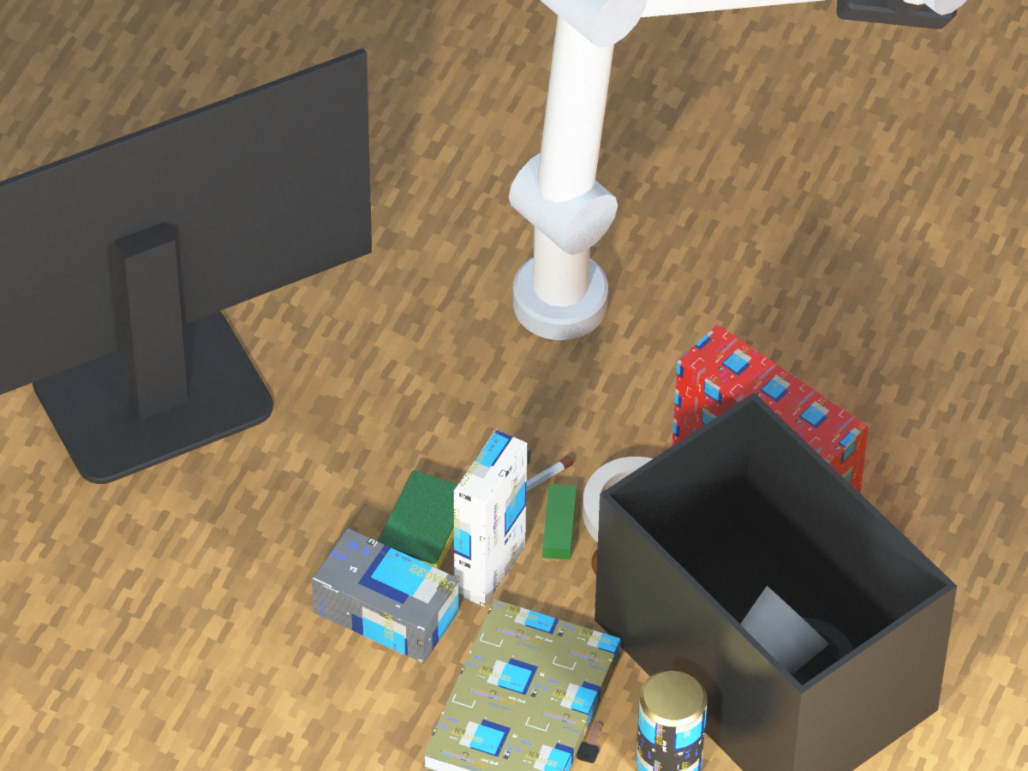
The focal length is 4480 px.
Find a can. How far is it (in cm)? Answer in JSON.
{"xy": [671, 722], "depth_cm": 434.4}
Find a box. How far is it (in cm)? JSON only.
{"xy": [385, 595], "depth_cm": 450.3}
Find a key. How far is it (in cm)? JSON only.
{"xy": [590, 746], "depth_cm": 446.5}
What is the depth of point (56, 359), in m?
4.597
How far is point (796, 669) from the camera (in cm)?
444.9
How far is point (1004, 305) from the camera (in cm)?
481.4
